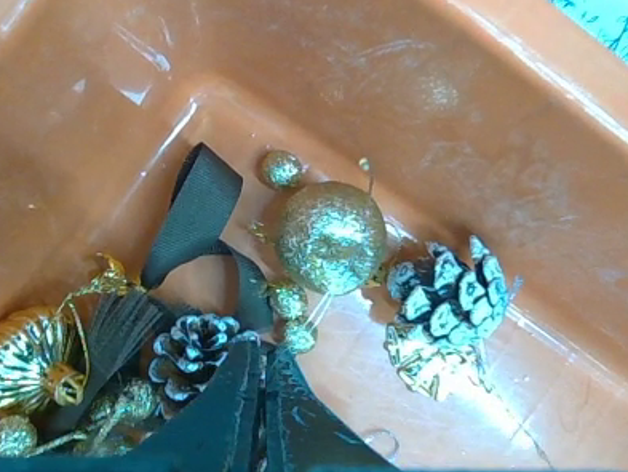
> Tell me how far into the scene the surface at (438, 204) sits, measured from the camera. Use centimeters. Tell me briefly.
From where the picture was taken, the surface at (438, 204) is about 22.0 centimeters away.
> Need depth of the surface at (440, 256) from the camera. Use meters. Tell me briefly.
The z-distance from the camera to the surface at (440, 256) is 0.213 meters.
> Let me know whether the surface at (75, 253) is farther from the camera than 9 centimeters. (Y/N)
Y.
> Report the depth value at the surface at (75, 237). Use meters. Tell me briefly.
Seen from the camera, the surface at (75, 237) lies at a depth of 0.206 meters.
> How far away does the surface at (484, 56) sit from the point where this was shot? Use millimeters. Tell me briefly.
The surface at (484, 56) lies at roughly 145 millimeters from the camera.
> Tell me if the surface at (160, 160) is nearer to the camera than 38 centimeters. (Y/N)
Y.
